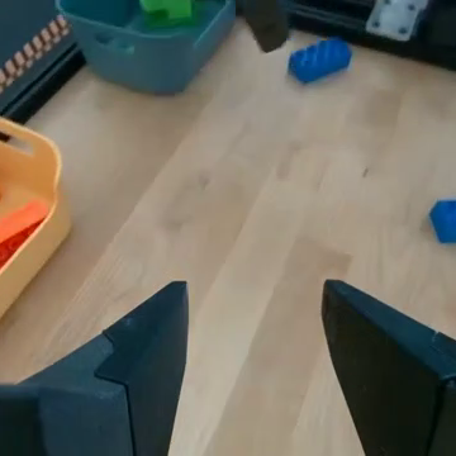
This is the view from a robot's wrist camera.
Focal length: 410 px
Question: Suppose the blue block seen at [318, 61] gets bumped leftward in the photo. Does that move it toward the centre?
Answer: yes

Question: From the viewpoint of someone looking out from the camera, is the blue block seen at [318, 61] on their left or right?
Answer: right

